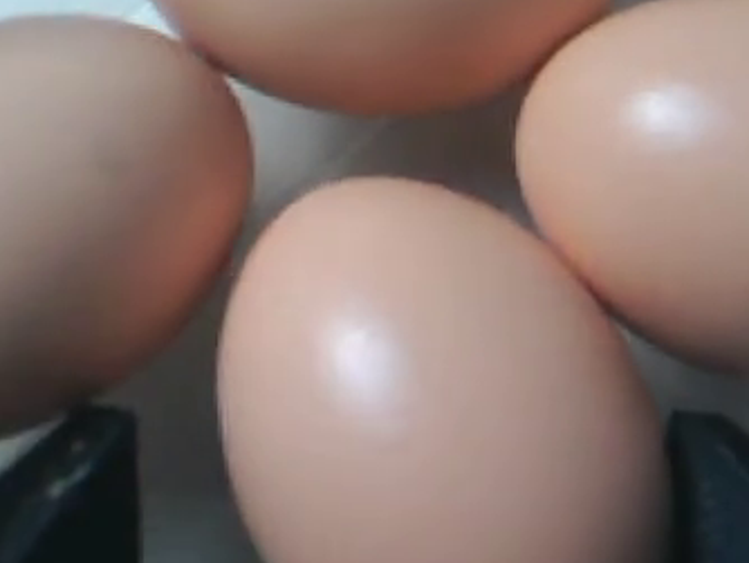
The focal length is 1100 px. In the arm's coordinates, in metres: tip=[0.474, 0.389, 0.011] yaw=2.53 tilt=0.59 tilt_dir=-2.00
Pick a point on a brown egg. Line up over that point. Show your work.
Brown egg: at (445, 429)
Going straight down, the gripper lands at: (404, 488)
Gap right in the image ≈ 0.005 m
Gap up in the image ≈ 0.006 m
Image right, in the arm's axes = (cos(yaw), sin(yaw)) = (cos(2.53), sin(2.53)) = (-0.819, 0.574)
Image up, in the arm's axes = (-sin(yaw), cos(yaw)) = (-0.574, -0.819)
Move = gap right · image right + gap up · image up = 0.005 · (-0.819, 0.574) + 0.006 · (-0.574, -0.819) = (-0.008, -0.002) m
New position = tip + move = (0.474, 0.389) + (-0.008, -0.002) = (0.466, 0.387) m
Length of the move = √((-0.008)² + (-0.002)²) = 0.008 m
Lined up already (within 0.02 m)? 0.008 < 0.02, so yes
